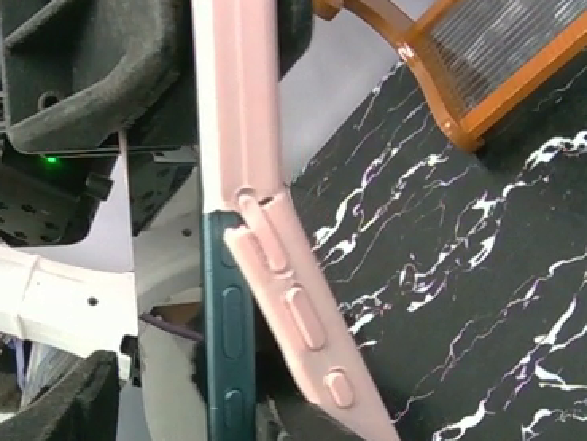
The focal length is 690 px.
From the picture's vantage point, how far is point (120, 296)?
470 mm

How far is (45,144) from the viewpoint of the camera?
148 millimetres

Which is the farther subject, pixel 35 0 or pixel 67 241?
pixel 67 241

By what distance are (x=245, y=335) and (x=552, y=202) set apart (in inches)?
14.93

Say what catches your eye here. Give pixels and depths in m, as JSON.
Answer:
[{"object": "phone", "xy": [225, 373], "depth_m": 0.101}]

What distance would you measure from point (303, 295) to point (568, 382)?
0.32 m

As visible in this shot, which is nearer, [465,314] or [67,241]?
[67,241]

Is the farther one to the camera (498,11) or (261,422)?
(498,11)

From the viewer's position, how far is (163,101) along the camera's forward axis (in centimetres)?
11.8

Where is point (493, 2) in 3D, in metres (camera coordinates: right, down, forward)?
(0.155, -0.169, 0.579)

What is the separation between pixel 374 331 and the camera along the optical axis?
1.666ft

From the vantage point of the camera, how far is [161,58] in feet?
0.32

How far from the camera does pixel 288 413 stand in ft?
0.33

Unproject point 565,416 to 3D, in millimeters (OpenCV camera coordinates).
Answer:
(137, 100, 359)

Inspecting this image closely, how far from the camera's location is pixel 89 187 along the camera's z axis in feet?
0.96

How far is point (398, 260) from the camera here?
20.85 inches

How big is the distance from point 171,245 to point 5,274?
37.1 cm

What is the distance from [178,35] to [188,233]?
3.2cm
